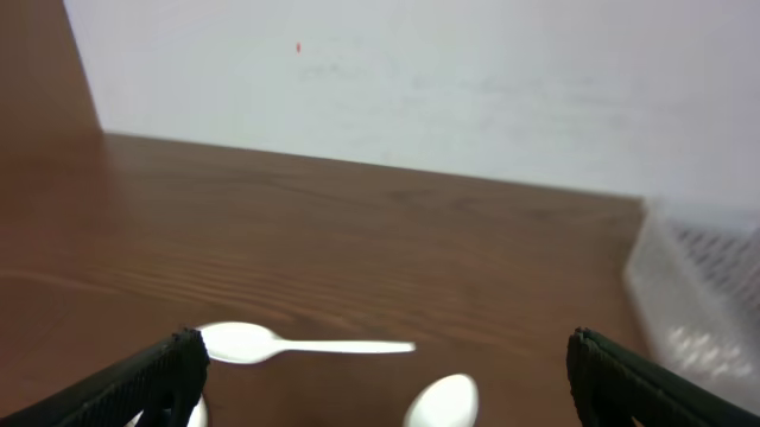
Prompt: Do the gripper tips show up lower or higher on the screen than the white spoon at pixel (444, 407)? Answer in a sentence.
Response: The gripper tips are higher in the image.

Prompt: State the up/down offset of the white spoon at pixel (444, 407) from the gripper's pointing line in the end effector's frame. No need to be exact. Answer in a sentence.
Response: Shift 16 cm down to line up.

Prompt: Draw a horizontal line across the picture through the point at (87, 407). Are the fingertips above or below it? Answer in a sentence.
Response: In the picture, the fingertips are above the point at (87, 407).

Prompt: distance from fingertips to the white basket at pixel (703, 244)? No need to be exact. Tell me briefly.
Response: 36 cm from the fingertips.

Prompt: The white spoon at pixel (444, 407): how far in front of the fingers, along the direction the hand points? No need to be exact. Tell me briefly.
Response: 10 cm from the fingertips.

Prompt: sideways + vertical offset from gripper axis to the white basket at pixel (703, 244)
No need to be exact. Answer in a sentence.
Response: Move 28 cm right and 10 cm down.

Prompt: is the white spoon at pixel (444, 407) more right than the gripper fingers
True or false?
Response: true

